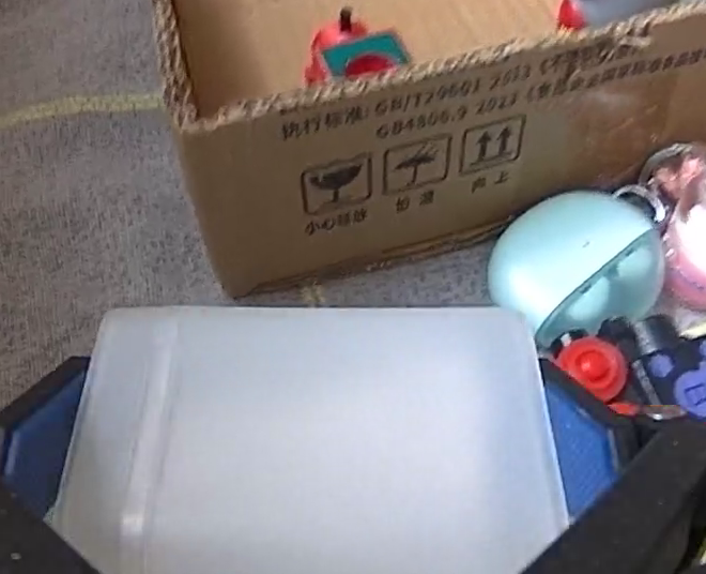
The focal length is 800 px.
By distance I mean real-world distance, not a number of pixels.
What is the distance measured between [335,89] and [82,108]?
0.15 meters

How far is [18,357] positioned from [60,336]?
0.02 meters

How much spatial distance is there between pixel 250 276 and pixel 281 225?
0.081 ft

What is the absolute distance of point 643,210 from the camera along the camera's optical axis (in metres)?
0.26

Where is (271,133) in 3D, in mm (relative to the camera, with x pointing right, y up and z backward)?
(-21, 39, -202)

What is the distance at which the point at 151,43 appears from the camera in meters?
0.33

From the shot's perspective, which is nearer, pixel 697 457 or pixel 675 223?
pixel 697 457

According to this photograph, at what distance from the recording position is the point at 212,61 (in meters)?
0.30

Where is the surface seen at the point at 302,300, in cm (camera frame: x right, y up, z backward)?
(-1.6, -0.4, -25.6)

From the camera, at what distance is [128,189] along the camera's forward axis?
280mm

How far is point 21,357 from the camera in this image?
0.24 metres

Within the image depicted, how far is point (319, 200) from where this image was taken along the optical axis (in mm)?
229

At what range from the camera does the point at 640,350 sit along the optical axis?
21.5 centimetres

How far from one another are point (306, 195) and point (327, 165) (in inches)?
0.47

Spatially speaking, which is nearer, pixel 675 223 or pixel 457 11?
pixel 675 223

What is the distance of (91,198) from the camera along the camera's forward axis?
27.7 cm

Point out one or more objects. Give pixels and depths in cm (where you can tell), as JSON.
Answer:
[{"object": "white box", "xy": [310, 427]}, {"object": "cardboard box", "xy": [535, 117], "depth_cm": 23.0}]

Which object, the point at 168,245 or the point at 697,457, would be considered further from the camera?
the point at 168,245
